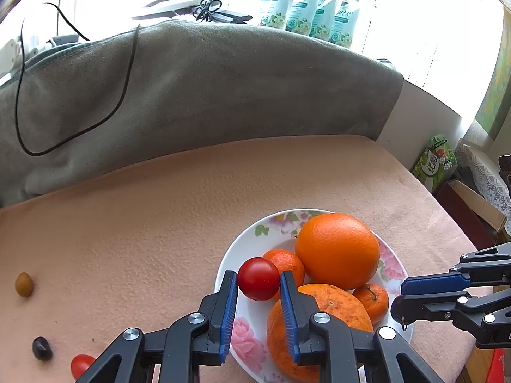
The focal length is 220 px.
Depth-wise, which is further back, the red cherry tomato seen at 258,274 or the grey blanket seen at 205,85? Farther: the grey blanket
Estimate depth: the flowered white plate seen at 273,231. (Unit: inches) Somewhere near 8.0 inches.
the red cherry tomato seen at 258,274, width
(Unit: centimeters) I'd estimate 2.3 centimeters.
